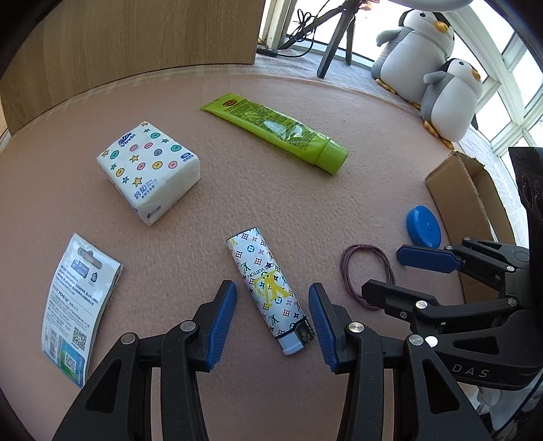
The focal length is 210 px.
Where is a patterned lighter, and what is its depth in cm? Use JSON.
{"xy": [268, 291], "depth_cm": 11.7}
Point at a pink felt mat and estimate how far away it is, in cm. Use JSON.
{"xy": [271, 203], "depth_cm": 15.4}
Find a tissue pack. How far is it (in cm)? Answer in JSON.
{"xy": [149, 169], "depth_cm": 11.3}
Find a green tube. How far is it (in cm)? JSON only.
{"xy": [275, 130], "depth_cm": 17.1}
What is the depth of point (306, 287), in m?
0.134
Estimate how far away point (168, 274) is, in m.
0.119
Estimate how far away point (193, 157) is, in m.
0.126
